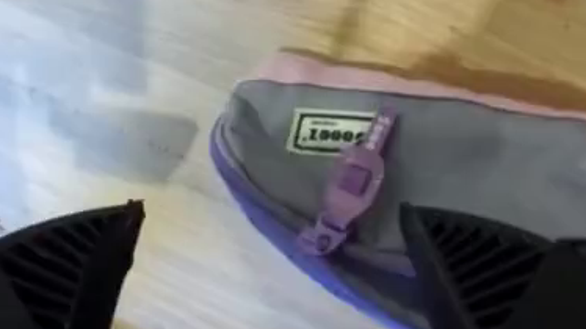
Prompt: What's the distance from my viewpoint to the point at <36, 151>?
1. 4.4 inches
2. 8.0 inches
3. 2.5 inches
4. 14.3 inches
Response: 4. 14.3 inches

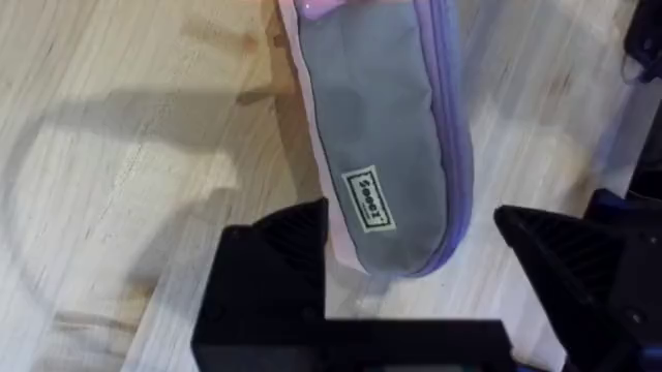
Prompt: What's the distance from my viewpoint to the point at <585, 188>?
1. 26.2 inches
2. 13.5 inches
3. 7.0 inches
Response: 2. 13.5 inches

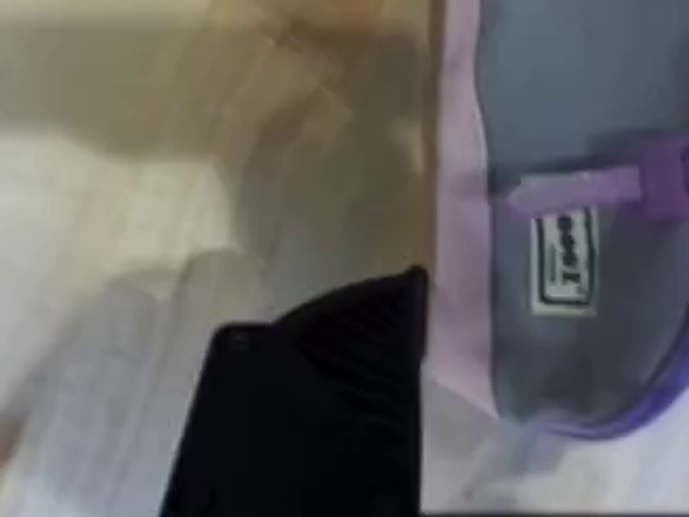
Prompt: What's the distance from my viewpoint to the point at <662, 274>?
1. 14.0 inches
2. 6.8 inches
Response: 2. 6.8 inches

